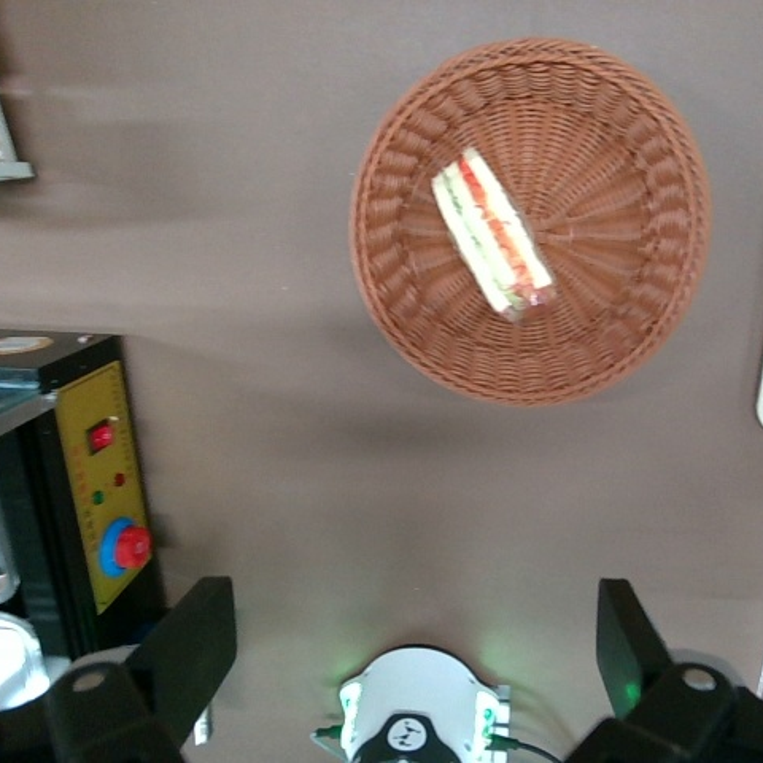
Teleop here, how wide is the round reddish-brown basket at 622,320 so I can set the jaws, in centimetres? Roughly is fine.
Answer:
29 cm
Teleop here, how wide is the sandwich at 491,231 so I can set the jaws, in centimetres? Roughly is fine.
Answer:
5 cm
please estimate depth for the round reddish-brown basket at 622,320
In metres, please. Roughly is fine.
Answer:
0.56 m
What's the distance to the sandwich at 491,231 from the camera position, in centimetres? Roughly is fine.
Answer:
47 cm
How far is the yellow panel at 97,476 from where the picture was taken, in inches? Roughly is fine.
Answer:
22 in
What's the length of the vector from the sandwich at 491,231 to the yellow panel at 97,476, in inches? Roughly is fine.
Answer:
17 in
